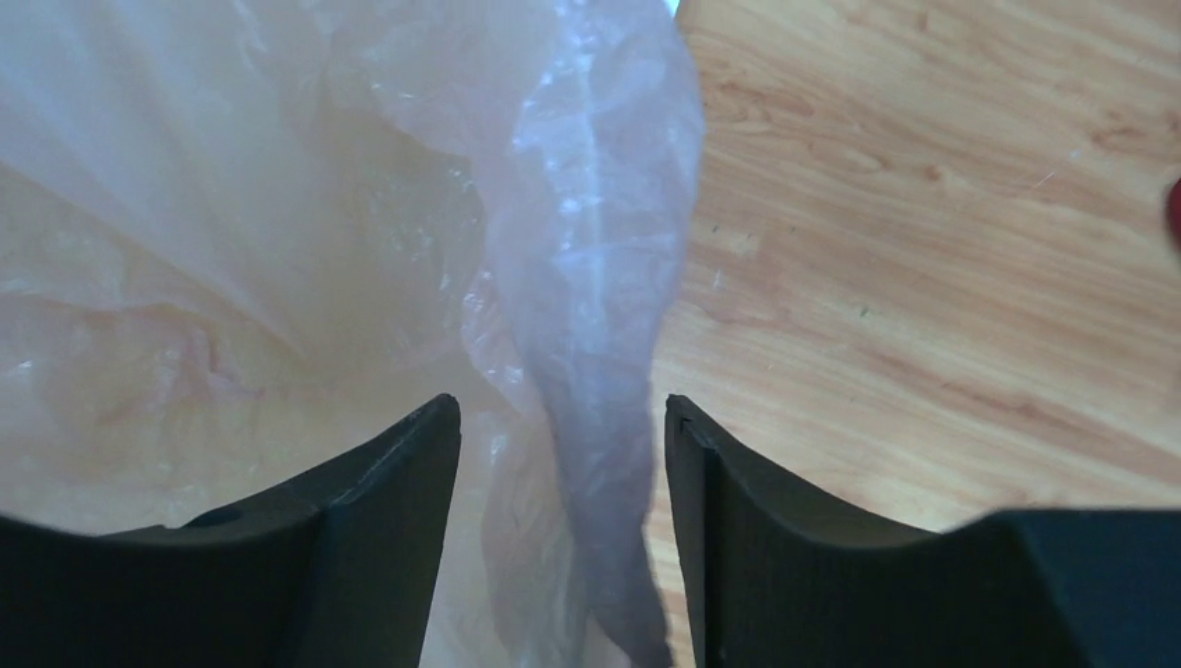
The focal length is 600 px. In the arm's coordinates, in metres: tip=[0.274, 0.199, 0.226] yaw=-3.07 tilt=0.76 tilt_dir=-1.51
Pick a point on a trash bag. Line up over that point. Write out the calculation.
Trash bag: pixel (346, 195)
Spot straight below the gripper: (569, 324)
Offset right in the picture: about -0.127 m
Offset up in the picture: about 0.074 m
Picture right, in the arm's axes = (cos(yaw), sin(yaw)) = (cos(-3.07), sin(-3.07)) = (-0.997, -0.072)
Picture up, in the arm's axes = (-sin(yaw), cos(yaw)) = (0.072, -0.997)
Move = offset right * picture right + offset up * picture up = -0.127 * (-0.997, -0.072) + 0.074 * (0.072, -0.997) = (0.132, -0.065) m
Target = tip + move = (0.274, 0.199) + (0.132, -0.065) = (0.406, 0.134) m
Distance to move = sqrt(0.132^2 + (-0.065)^2) = 0.147 m
Lined up already (within 0.02 m)? 0.147 >= 0.02, so no
